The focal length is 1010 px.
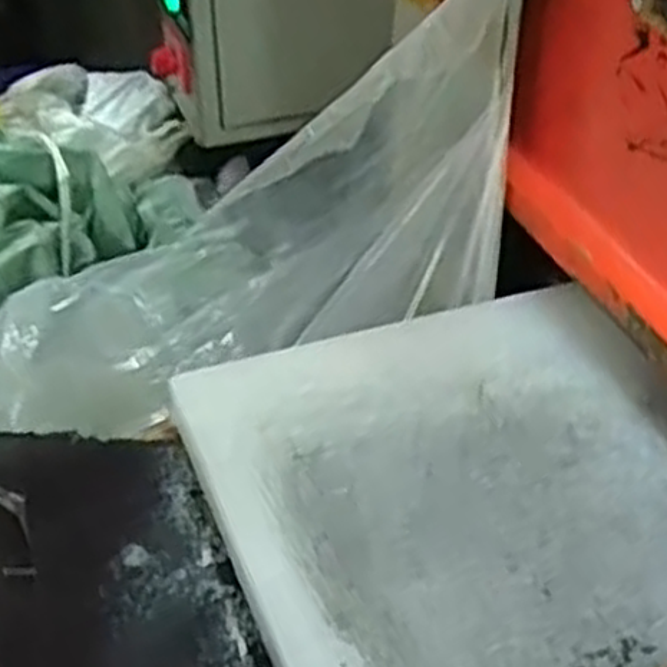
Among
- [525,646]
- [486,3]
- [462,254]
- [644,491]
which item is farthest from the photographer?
[462,254]

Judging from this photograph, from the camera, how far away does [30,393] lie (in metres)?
0.829

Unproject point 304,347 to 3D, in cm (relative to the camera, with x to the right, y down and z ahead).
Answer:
(-1.8, 1.0, 66.4)

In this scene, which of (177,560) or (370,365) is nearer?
(177,560)

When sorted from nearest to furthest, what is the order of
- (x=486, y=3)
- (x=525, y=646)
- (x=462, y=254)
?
(x=525, y=646) < (x=486, y=3) < (x=462, y=254)

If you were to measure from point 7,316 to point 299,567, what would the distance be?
1.438 ft

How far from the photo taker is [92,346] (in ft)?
2.780

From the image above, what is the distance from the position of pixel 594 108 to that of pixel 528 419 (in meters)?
0.197

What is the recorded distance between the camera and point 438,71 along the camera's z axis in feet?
2.226

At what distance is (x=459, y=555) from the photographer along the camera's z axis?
1.741ft

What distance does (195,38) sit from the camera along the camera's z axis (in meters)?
1.123

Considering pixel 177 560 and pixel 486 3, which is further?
pixel 486 3

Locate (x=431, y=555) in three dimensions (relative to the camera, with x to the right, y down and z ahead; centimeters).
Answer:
(5.2, 11.9, 53.1)

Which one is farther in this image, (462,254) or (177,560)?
(462,254)

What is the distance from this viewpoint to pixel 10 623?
525mm

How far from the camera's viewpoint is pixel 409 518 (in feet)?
1.797

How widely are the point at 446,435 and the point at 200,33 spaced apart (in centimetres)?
67.1

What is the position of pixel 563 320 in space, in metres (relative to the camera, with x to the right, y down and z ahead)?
(0.155, -0.009, 0.680)

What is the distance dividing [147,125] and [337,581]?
0.976m

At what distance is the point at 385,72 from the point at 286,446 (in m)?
0.266

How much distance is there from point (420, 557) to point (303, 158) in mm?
336

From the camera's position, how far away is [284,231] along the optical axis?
804mm

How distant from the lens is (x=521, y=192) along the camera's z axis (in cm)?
69.0
